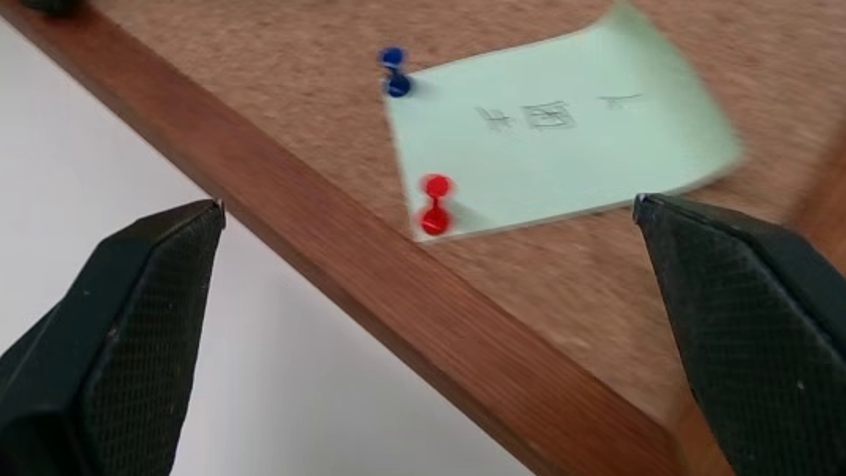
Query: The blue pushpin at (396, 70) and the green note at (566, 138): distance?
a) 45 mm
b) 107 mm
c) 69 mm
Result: a) 45 mm
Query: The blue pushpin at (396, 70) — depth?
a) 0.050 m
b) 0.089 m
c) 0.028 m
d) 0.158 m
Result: d) 0.158 m
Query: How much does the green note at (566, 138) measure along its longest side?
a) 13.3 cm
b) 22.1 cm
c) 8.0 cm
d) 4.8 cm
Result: c) 8.0 cm
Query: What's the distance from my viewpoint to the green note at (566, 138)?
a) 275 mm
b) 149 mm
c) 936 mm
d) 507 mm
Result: b) 149 mm
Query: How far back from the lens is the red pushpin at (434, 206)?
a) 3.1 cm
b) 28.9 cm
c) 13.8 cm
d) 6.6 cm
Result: c) 13.8 cm
